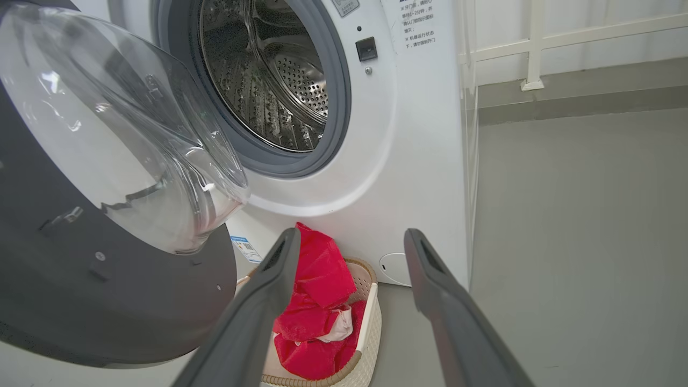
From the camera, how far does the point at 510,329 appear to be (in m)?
0.420

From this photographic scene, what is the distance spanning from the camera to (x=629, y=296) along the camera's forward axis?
1.303ft

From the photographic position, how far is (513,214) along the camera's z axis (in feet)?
2.005

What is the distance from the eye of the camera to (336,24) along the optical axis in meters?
0.290

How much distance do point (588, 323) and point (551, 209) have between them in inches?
10.61

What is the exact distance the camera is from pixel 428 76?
0.272 meters

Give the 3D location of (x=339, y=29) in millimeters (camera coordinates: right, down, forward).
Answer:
(-4, -182, 292)

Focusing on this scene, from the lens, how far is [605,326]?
37.7 cm

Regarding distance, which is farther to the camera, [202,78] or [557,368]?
[202,78]

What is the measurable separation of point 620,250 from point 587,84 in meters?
0.684

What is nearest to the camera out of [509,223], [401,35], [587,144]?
[401,35]

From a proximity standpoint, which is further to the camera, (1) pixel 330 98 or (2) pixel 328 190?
(2) pixel 328 190

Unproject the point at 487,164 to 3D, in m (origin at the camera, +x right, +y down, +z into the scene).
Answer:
(0.426, -0.081, 0.776)

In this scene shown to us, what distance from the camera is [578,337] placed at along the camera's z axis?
37.8 centimetres

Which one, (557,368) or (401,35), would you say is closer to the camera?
(401,35)

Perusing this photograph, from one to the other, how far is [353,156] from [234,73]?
1.346 feet

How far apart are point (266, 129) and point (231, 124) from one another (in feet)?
0.502

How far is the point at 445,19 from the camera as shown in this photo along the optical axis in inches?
9.31

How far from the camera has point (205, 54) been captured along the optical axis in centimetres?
45.4

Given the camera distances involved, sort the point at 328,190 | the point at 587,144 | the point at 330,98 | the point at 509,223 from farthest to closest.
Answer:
1. the point at 587,144
2. the point at 509,223
3. the point at 328,190
4. the point at 330,98

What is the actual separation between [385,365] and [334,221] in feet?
0.839

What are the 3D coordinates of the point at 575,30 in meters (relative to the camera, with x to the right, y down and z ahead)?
(0.770, -0.536, 0.834)

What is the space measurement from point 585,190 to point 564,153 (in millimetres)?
168
